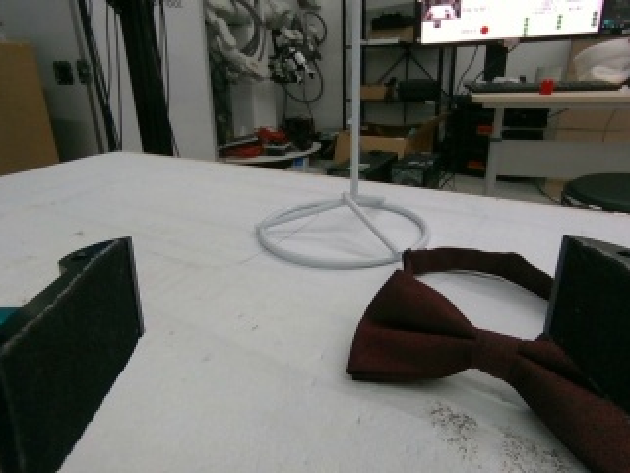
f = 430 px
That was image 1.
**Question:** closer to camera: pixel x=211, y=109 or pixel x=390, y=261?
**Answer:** Pixel x=390, y=261 is nearer the lens.

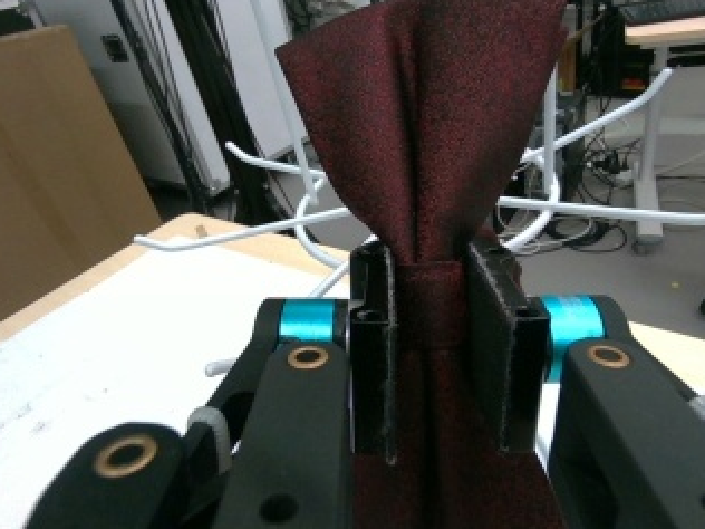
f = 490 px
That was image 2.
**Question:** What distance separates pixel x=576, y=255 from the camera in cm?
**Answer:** It's about 147.8 centimeters away.

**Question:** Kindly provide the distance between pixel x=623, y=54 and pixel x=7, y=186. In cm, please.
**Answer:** It's about 265.5 centimeters.

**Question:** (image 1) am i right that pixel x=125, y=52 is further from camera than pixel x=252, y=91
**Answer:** No.

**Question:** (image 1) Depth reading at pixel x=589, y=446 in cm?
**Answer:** I'd estimate 14.7 centimeters.

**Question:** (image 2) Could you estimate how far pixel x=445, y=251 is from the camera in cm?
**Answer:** Its depth is about 9.9 centimeters.

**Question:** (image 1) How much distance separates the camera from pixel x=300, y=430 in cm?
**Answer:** The camera is 16.8 centimeters from pixel x=300, y=430.

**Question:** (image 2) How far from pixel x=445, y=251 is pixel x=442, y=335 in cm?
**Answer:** The distance is about 1.7 centimeters.

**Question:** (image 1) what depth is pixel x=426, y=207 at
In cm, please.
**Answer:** I'd estimate 39.8 centimeters.

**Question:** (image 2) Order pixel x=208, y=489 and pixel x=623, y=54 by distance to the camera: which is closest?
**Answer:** Pixel x=208, y=489 is closer to the camera.

